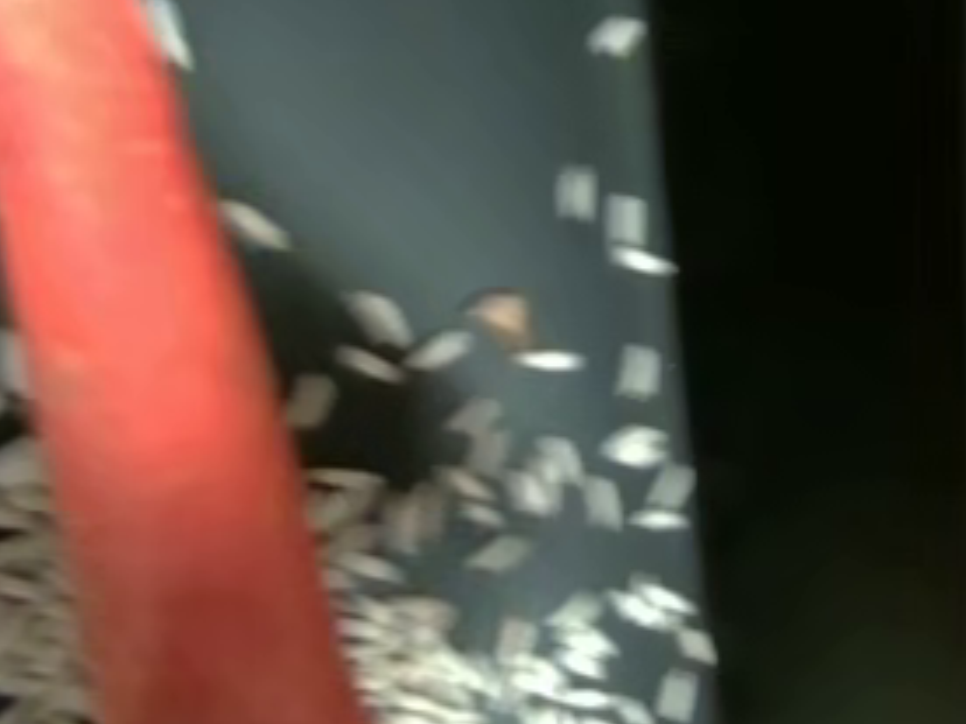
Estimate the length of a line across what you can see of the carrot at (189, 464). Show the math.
Physical size ~ 2.2 cm
Edge pixels: (56, 504), (285, 437)
Size in pixels = sqrt((285 - 56)**2 + (504 - 437)**2) = 239 px
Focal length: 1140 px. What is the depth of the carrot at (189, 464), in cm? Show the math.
Distance from the camera = focal length * physical size / size in pixels = 1140 * 2.2 / 239 = 10.5 cm
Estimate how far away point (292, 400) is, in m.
0.12
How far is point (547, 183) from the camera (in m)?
0.13
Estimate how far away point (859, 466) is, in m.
0.14
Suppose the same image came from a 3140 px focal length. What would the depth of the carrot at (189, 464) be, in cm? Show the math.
Distance from the camera = focal length * physical size / size in pixels = 3140 * 2.2 / 239 = 28.9 cm
